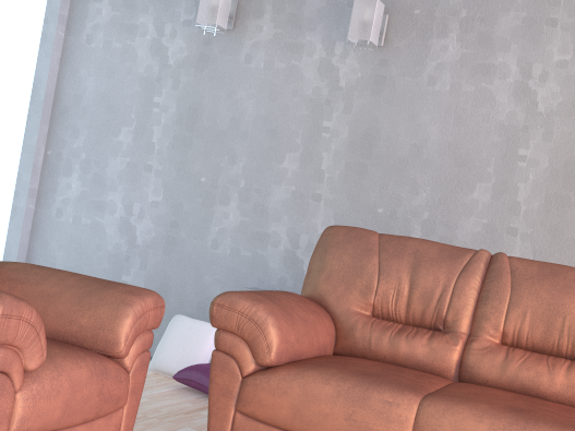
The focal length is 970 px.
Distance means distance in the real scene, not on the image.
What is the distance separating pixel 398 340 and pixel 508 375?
1.47ft

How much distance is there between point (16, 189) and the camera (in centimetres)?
581

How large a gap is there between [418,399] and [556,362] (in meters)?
0.72

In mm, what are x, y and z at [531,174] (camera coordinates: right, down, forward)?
(1210, -204, 4803)

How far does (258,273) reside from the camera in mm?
5300

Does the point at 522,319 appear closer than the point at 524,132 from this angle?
Yes

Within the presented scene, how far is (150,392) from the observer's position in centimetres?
463

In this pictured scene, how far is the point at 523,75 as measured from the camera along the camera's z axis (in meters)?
4.85

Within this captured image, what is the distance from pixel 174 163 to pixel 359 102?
1139mm

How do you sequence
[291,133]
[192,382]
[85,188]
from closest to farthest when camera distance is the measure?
[192,382] → [291,133] → [85,188]

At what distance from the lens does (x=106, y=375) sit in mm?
3019

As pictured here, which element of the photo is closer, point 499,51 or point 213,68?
point 499,51

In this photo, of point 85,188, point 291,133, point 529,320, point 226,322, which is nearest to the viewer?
point 226,322

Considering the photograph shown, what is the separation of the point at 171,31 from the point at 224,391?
2777 millimetres

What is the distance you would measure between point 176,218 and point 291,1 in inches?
53.8

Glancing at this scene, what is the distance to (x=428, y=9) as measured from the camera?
5049 millimetres

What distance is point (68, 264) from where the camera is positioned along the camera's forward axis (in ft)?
18.9

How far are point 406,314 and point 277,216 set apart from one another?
1496mm

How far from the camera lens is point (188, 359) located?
504 cm

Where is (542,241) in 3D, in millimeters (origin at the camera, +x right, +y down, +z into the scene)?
(1257, 130, 4761)

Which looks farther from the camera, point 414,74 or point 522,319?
point 414,74

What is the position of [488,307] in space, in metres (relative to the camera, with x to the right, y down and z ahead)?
(0.79, 0.36, 3.81)

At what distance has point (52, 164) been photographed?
5836 millimetres
